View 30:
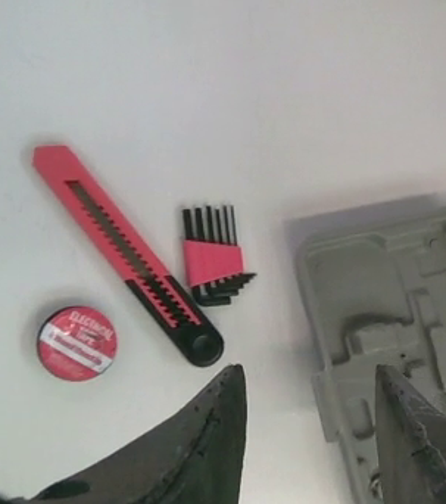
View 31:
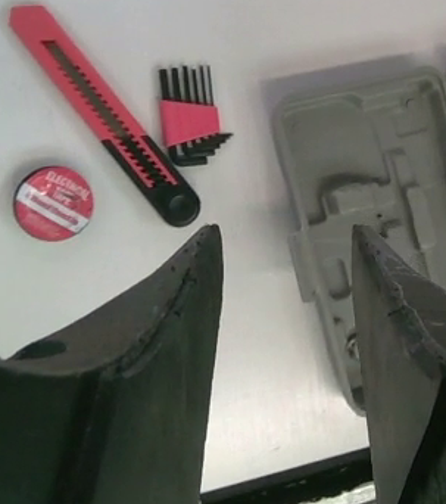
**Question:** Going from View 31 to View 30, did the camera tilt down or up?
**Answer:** Up.

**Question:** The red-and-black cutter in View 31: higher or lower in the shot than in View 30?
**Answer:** Higher.

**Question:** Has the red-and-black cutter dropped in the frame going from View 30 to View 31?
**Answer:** No.

